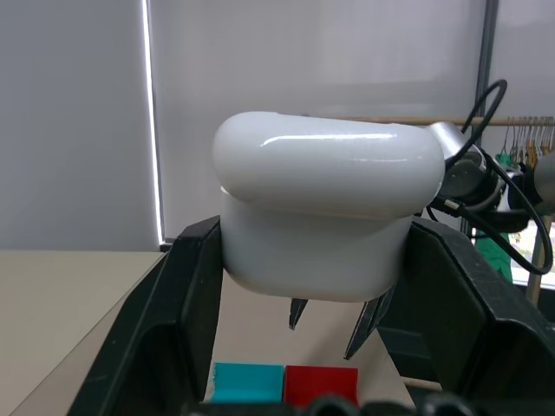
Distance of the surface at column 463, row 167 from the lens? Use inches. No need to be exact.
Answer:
13 in
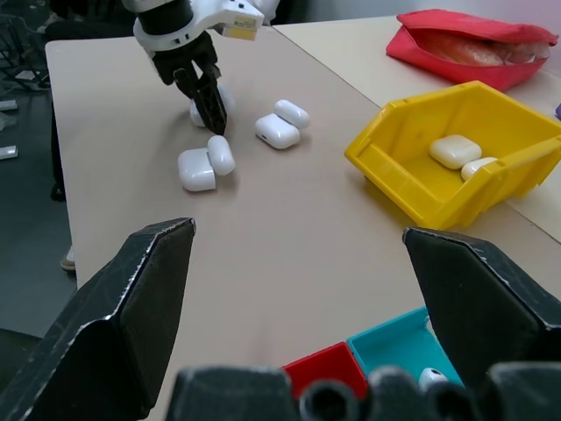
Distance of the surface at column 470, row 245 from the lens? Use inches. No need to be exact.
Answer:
3 in
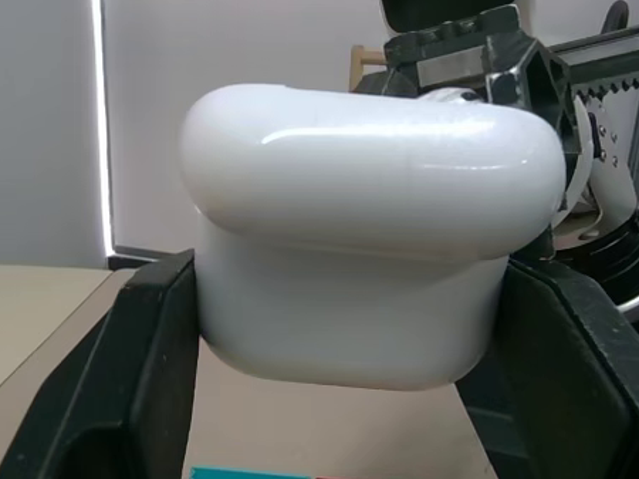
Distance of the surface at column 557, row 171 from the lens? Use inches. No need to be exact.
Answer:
3 in
